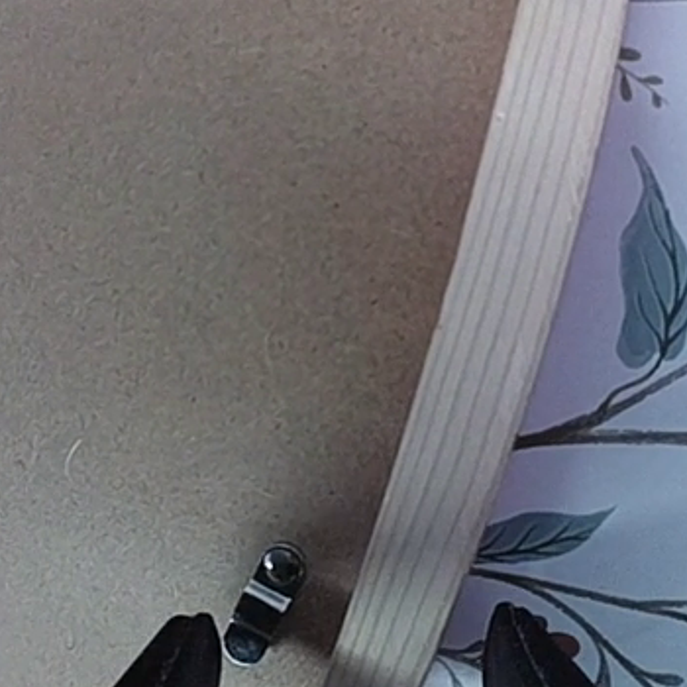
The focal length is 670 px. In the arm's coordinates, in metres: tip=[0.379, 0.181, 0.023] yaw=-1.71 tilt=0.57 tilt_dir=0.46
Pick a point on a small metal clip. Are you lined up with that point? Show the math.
Small metal clip: pixel (277, 580)
Going straight down, the gripper lands at: (357, 633)
Offset right in the image: about -0.015 m
Offset up in the image: about 0.007 m
Image right, in the arm's axes = (cos(yaw), sin(yaw)) = (cos(-1.71), sin(-1.71)) = (-0.139, -0.990)
Image up, in the arm's axes = (-sin(yaw), cos(yaw)) = (0.990, -0.139)
Move = offset right * image right + offset up * image up = -0.015 * (-0.139, -0.990) + 0.007 * (0.990, -0.139) = (0.009, 0.014) m
New position = tip + move = (0.379, 0.181) + (0.009, 0.014) = (0.388, 0.195) m
Distance to move = sqrt(0.009^2 + 0.014^2) = 0.017 m
Lined up (within 0.02 m)? 0.017 < 0.02, so yes
